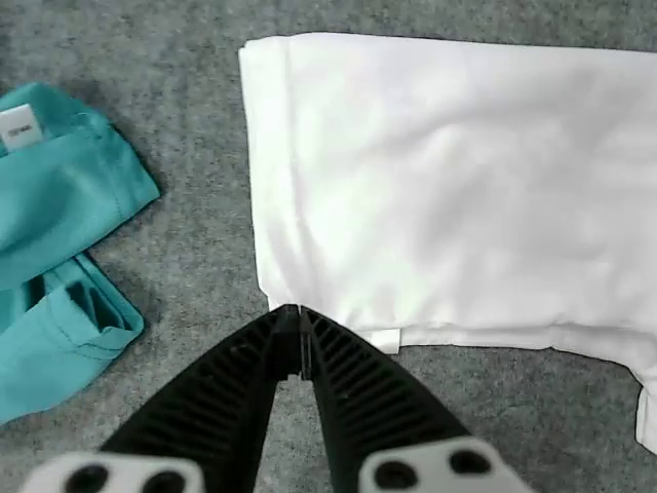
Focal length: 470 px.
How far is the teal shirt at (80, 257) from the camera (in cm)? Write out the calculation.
True size: about 13.1 cm
Edge pixels: (80, 101), (80, 389)
Apparent size = 389 - 101 = 288 px
Depth = focal length * true size / apparent size = 470 * 13.1 / 288 = 21.4 cm
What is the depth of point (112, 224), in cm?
21.5
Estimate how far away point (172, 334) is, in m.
0.232
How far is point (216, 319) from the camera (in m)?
0.231
